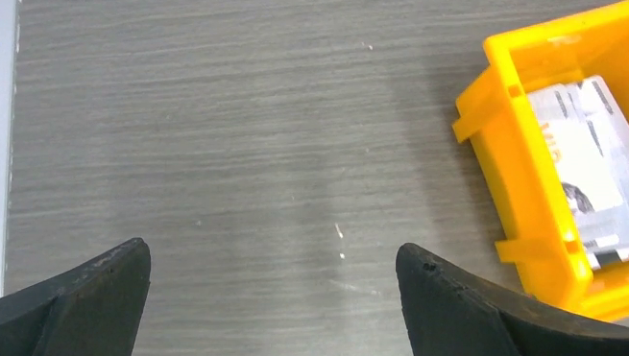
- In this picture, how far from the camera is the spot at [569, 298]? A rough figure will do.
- roughly 23 cm
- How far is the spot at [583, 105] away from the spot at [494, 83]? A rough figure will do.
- roughly 8 cm
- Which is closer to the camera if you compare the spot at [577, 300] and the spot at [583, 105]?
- the spot at [577, 300]
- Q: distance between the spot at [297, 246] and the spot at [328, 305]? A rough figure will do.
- roughly 5 cm
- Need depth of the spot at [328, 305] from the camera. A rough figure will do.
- roughly 28 cm
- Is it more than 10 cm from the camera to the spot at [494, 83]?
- yes
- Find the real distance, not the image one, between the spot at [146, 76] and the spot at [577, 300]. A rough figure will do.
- roughly 32 cm
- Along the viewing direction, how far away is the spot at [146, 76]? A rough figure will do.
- roughly 31 cm
